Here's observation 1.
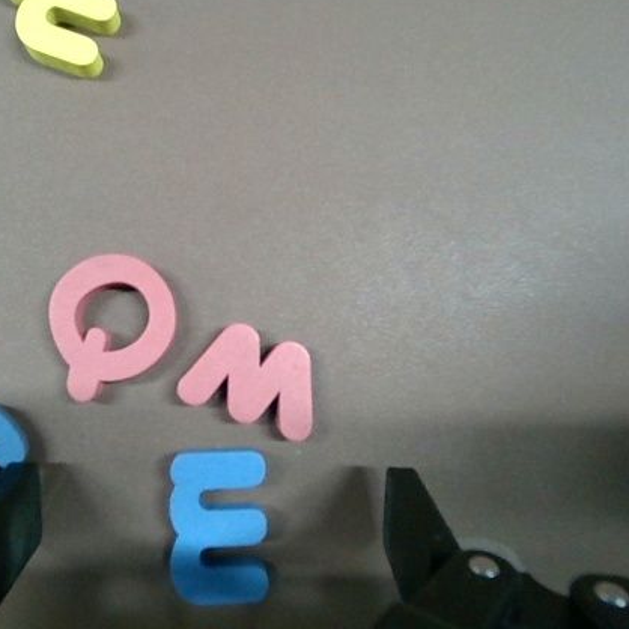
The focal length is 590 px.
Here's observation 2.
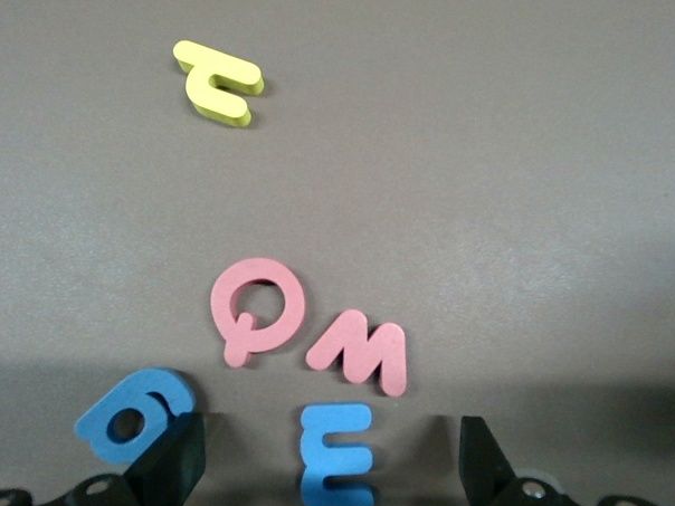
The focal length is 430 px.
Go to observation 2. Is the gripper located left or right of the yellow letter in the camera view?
Right.
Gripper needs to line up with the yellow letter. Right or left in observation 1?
Left.
